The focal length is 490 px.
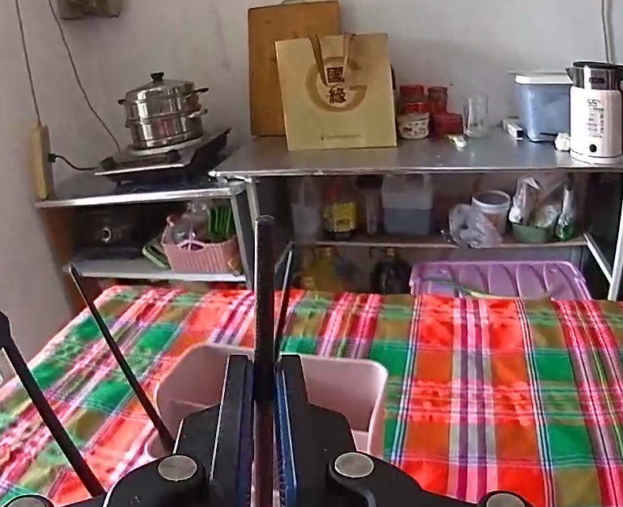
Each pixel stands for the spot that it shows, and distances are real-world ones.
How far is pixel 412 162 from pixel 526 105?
42.0 centimetres

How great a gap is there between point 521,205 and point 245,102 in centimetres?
98.2

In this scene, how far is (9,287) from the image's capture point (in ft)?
4.376

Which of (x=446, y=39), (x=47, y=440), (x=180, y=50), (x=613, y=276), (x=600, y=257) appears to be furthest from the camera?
(x=180, y=50)

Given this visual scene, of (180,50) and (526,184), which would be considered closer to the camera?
(526,184)

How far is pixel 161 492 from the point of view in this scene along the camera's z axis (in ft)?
0.231

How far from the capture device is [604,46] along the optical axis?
1.284 meters

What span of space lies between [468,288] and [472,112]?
0.533 m

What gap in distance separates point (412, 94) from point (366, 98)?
24.6cm

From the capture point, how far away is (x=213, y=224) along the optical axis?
4.530 ft

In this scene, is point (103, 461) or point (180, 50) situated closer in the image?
point (103, 461)

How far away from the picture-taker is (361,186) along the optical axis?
155.3 cm

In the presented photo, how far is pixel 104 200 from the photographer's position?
132.5 cm

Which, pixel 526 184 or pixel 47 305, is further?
pixel 47 305

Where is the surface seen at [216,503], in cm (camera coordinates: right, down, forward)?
(-1.5, 4.2, 7.3)

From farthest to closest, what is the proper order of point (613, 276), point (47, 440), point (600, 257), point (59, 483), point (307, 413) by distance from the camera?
point (600, 257) > point (613, 276) > point (47, 440) > point (59, 483) > point (307, 413)

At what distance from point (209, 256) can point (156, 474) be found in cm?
131.7

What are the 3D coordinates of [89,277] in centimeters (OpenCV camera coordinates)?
(-78.1, 8.8, 160.2)

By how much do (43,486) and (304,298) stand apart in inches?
16.18

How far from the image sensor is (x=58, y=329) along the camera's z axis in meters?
1.550

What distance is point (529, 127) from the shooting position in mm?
1294

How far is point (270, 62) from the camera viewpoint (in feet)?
4.969

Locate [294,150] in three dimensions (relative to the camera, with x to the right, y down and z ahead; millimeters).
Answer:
(-45, -295, 1385)
